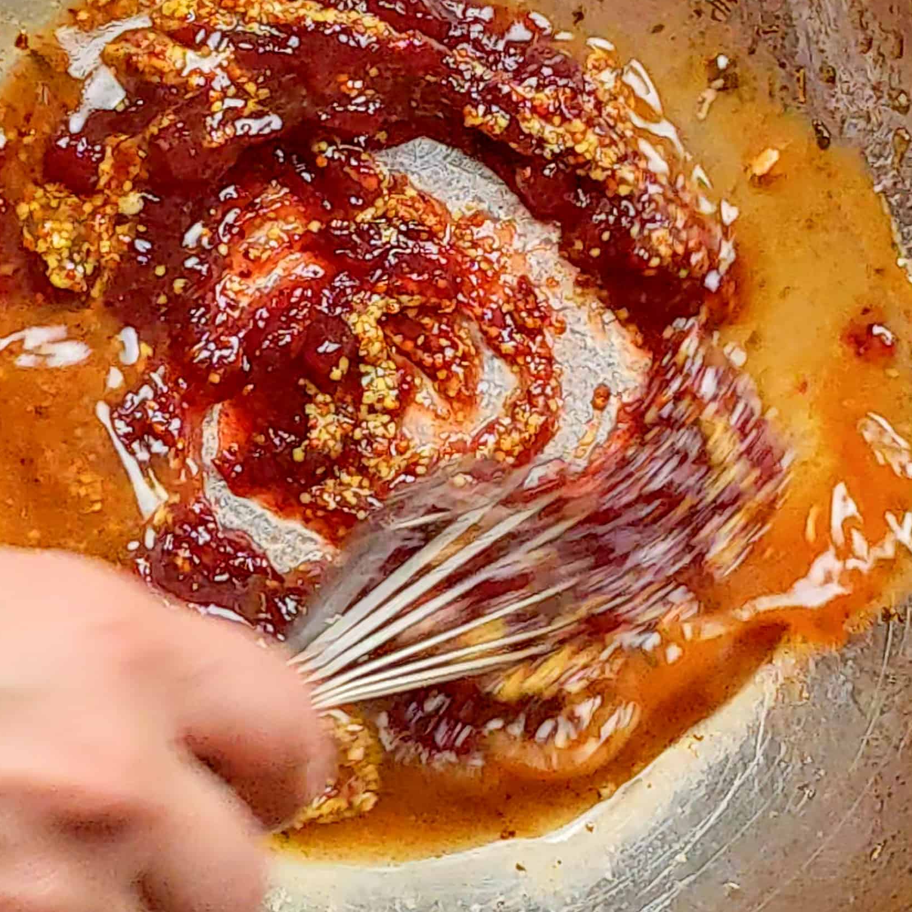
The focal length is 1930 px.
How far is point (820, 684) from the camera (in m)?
0.431
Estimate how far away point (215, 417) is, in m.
0.434
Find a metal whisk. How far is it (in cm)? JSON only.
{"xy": [553, 548], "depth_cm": 42.2}
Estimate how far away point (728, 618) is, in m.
0.429
